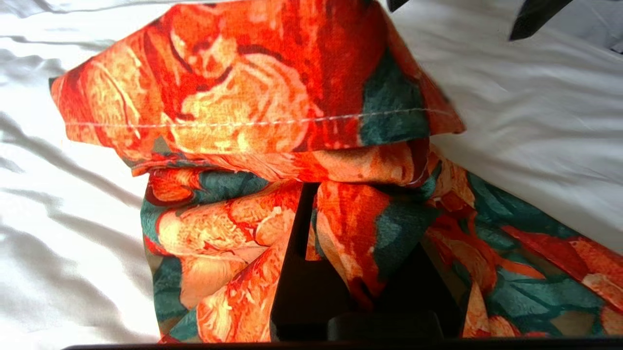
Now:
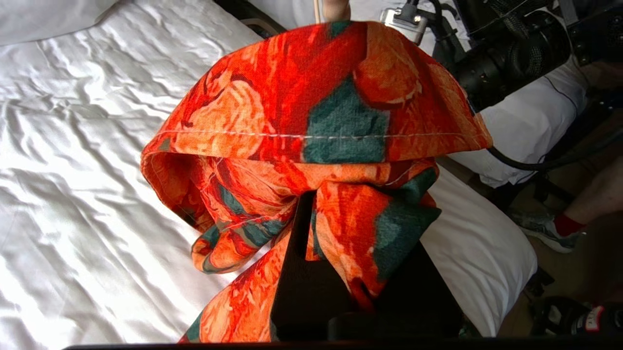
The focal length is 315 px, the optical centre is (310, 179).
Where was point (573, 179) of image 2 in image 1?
out of view
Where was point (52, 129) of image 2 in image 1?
out of view
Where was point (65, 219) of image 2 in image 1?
out of view
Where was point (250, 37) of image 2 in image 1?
out of view
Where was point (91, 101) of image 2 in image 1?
out of view
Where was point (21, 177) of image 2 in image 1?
out of view
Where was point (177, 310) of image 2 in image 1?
out of view
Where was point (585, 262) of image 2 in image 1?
out of view
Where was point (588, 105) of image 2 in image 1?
out of view
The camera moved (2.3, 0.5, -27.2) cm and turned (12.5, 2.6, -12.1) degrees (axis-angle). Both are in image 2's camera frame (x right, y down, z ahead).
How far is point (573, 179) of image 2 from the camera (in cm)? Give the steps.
In image 1: out of view, so can't triangulate
Depth ≈ 160.1 cm
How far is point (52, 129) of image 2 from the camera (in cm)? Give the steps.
In image 1: out of view, so can't triangulate
Depth ≈ 51.6 cm
